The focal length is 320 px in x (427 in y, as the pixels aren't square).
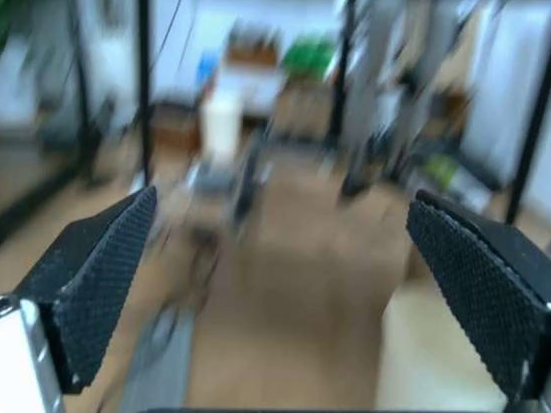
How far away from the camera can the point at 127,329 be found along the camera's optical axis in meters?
0.807

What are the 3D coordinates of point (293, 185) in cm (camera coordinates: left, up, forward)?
(-8.4, 7.7, 155.4)

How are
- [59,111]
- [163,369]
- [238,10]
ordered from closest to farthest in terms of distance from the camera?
[163,369], [59,111], [238,10]

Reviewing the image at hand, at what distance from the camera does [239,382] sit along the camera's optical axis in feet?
2.447

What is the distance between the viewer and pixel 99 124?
5.962 ft

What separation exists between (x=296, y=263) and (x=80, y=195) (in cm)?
89.7

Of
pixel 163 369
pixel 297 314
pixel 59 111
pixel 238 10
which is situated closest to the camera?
pixel 163 369

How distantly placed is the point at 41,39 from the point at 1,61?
36.6 cm

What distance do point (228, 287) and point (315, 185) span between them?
0.738 m

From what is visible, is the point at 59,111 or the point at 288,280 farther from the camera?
the point at 59,111

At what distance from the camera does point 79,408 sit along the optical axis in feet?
2.125

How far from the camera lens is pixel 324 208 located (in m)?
1.417

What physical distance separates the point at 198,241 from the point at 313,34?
1.713 m

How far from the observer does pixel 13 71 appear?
2.091 metres

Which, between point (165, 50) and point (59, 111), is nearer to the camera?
point (59, 111)

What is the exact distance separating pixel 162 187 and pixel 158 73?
1325mm

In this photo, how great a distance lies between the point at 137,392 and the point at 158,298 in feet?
0.837

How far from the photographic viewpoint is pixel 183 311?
822mm

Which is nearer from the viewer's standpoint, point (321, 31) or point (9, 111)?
point (9, 111)

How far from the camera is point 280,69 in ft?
7.129

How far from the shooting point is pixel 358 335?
35.37 inches

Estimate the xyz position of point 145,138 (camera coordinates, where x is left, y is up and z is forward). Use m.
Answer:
(0.434, 0.171, 1.050)

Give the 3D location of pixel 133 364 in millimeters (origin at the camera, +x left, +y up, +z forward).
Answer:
(314, -261, 695)
